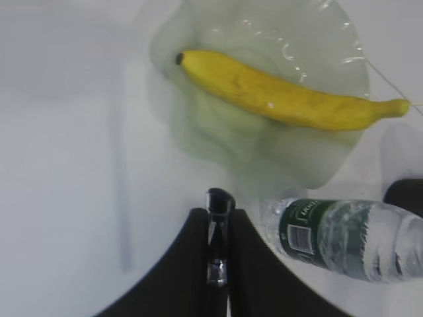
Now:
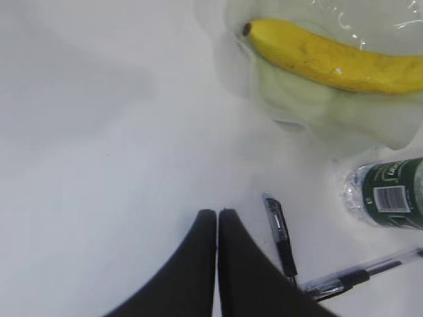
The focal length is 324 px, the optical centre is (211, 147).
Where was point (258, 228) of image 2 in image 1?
hidden
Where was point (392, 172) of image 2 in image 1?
[304, 212]
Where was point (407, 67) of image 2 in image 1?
[335, 107]
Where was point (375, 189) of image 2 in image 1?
[288, 225]
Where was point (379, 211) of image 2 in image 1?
[291, 247]
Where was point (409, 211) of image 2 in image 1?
[312, 253]
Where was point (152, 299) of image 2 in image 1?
on the gripper
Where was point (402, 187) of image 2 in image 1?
[309, 229]
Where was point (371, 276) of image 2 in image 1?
hidden
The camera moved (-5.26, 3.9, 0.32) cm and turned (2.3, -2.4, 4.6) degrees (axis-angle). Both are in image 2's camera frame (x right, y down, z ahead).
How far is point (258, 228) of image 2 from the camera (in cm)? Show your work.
Same point in image 1: hidden, so can't triangulate
Estimated depth ≈ 28.8 cm
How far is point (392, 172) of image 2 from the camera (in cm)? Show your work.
Same point in image 1: (304, 212)
Lens distortion: small
With the camera's turn undone = (304, 212) rotated by (-2.3, 2.4, -4.6) degrees = (325, 218)
Disparity in x = 325 - 392 = -67 px
Pixels from centre = 325 - 211 = 114 px
Depth = (focal length * move right - pixels from centre * move ahead) / disparity = (324 * (-5.26) - 114 * 0.32) / (-67) = (-1704.24 - 36.48) / (-67) = -1740.72 / (-67) = 26.0 cm
